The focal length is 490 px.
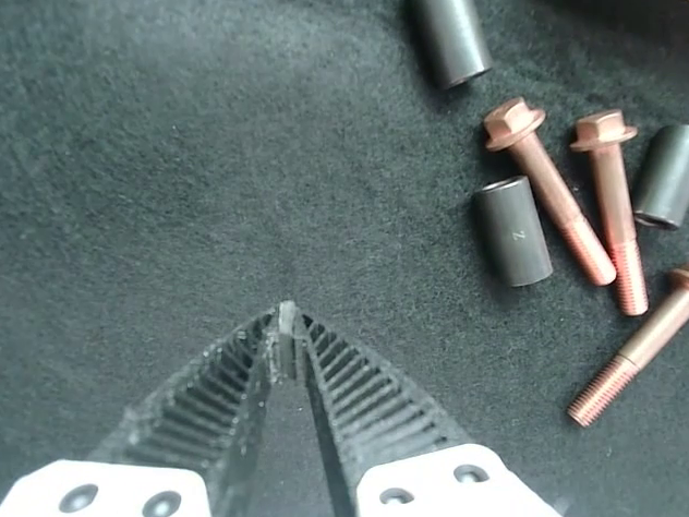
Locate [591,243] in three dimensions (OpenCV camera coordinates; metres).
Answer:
(0.083, -0.005, 0.168)

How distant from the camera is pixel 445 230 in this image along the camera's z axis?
0.17 metres

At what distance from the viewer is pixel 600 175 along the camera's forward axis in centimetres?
16.5

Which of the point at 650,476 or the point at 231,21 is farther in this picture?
the point at 650,476

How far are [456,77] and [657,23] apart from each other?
0.254 feet

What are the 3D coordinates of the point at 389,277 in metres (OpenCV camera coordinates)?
(0.015, 0.006, 0.165)

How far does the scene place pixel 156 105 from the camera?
0.477 ft

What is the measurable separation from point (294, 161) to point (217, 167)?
2.4 centimetres

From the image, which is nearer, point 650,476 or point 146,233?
point 146,233

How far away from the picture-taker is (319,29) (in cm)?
15.1

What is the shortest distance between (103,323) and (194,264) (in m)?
0.03

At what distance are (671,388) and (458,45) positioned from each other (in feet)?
0.49

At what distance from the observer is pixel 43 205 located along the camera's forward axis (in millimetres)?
143

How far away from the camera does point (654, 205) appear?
162mm

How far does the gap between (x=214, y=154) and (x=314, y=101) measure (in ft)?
0.12

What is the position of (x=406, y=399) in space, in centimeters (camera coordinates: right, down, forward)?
(1.2, 2.7, 9.4)

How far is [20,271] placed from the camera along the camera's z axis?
14.4cm

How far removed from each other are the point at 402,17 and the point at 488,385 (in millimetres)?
126

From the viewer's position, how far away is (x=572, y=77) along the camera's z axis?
6.54 inches

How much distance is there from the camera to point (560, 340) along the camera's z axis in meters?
0.18
